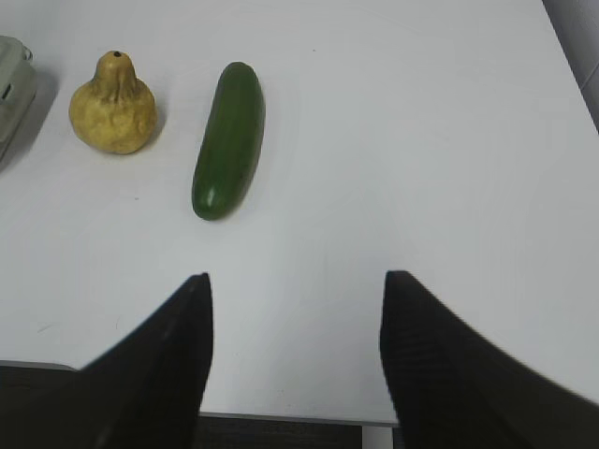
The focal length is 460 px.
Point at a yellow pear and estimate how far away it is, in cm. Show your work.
Pixel: (113, 116)
Endpoints: (90, 144), (138, 80)
Size in the image = √((138 - 90)² + (144 - 80)²) = 80 px
Real size ≈ 7.0 cm
Depth = focal length · real size / size in the image = 460 · 7.0 / 80 = 40.2 cm
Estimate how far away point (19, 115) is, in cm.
42.4
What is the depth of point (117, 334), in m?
0.34
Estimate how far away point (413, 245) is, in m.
0.38
